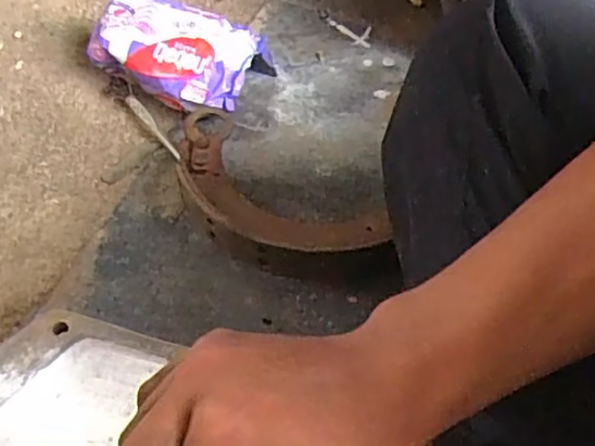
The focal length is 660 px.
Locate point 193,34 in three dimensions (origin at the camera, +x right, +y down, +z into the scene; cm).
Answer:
(-9.6, -17.4, 60.4)

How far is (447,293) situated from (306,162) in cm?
32.8

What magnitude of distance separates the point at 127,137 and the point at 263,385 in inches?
16.59

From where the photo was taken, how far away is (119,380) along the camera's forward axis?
37.5cm

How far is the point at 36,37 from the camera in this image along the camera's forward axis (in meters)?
0.691

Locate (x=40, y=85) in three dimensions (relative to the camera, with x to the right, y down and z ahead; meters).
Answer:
(-0.255, -0.137, 0.645)

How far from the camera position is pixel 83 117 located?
0.623 m

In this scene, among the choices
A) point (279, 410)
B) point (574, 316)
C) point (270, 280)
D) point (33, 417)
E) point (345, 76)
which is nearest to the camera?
point (279, 410)

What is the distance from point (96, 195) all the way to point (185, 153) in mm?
86

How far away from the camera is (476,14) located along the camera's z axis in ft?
1.196

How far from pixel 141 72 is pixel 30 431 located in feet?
1.189

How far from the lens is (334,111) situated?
2.069ft

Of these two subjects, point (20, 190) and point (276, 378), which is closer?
point (276, 378)

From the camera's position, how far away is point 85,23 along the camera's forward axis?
27.96 inches

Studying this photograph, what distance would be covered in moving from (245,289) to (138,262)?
0.092 metres

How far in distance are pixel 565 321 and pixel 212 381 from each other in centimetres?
14.8

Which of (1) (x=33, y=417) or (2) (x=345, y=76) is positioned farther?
(2) (x=345, y=76)

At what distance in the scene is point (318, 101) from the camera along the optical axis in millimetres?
640

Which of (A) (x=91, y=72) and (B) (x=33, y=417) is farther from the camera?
(A) (x=91, y=72)

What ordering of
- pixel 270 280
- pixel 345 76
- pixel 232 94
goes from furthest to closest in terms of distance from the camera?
pixel 345 76
pixel 232 94
pixel 270 280

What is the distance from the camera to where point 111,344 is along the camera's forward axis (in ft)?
1.271

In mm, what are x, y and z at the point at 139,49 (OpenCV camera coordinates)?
(-148, -162, 610)

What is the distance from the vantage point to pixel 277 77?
65.7cm
